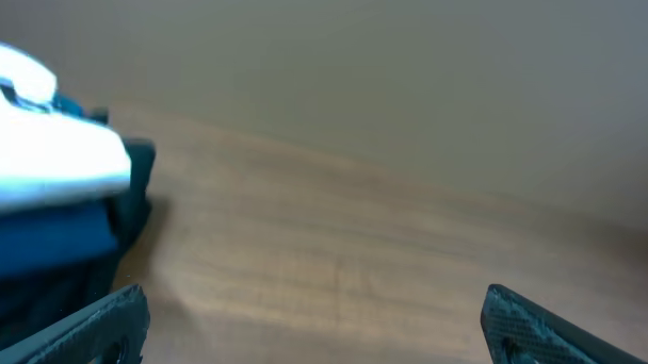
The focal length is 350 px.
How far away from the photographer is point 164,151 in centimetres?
48.3

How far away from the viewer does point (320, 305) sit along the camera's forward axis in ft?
1.07

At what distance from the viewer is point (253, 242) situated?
0.38 meters

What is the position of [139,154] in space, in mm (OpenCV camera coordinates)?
(-184, -27, 340)

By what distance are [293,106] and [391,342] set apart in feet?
1.33

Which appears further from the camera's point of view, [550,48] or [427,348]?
[550,48]

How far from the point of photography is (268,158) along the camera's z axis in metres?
0.55

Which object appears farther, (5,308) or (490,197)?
(490,197)

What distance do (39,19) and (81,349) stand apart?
66.6 centimetres

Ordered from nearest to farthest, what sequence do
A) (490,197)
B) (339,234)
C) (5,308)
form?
(5,308), (339,234), (490,197)

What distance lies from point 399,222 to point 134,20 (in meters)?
0.50

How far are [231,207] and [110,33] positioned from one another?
14.39 inches

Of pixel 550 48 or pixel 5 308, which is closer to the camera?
pixel 5 308

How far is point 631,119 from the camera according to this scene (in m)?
0.60

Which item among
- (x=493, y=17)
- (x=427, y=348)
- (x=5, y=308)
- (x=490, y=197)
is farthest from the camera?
(x=490, y=197)

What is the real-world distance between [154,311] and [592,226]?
78.5 centimetres

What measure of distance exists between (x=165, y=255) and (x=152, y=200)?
0.297ft

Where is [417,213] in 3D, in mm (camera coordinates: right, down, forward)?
(143, 48, 532)

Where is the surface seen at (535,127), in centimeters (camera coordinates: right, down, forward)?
(37.2, -9.7, 60.9)

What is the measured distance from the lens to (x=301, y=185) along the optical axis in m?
0.51

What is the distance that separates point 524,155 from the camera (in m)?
0.64

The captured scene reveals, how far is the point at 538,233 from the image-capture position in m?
0.59

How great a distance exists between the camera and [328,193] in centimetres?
51.2
